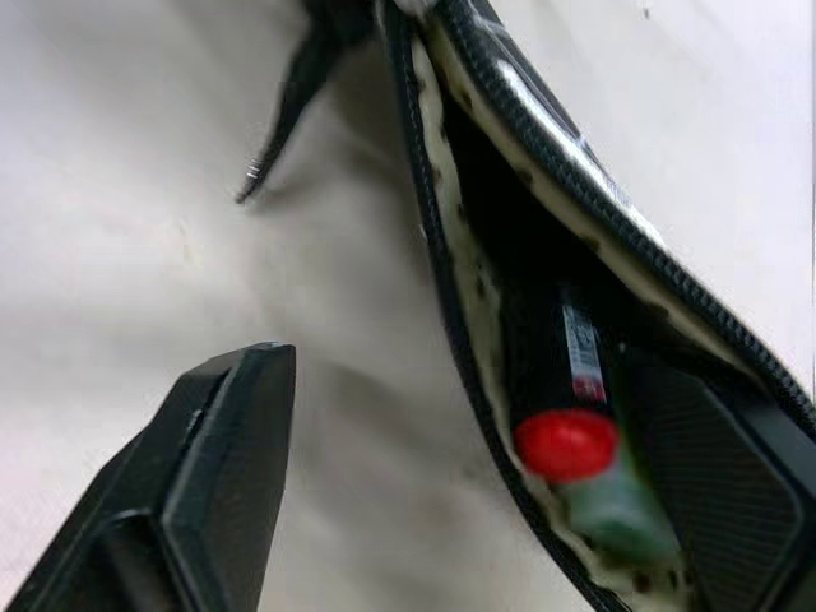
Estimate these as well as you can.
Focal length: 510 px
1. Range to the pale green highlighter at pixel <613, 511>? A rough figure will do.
Depth: 9 centimeters.
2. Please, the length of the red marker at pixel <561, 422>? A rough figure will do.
It comes to about 3 centimeters.
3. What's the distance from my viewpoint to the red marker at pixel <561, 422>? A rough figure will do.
8 centimeters, roughly.
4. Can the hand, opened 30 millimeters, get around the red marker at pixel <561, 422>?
Yep
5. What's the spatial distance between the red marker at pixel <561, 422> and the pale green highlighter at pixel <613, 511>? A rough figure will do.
My estimate is 2 centimeters.
